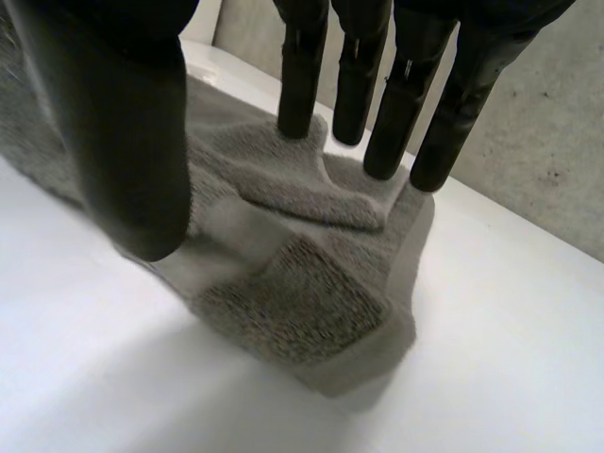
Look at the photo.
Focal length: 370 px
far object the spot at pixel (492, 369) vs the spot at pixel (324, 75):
spot at pixel (324, 75)
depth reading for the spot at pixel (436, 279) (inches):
12
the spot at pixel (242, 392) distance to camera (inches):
6
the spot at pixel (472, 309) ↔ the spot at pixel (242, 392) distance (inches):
8
